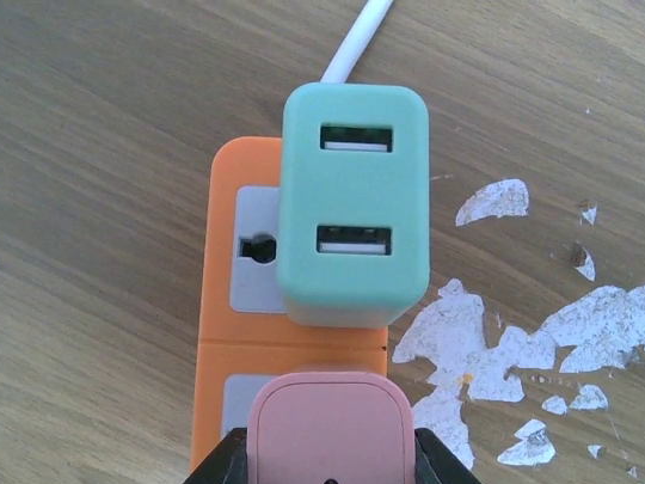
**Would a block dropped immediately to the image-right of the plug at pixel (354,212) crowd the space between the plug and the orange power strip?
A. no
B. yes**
A

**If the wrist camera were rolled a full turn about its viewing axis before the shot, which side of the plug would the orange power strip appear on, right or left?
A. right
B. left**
B

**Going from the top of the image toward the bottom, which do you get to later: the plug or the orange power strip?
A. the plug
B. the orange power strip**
B

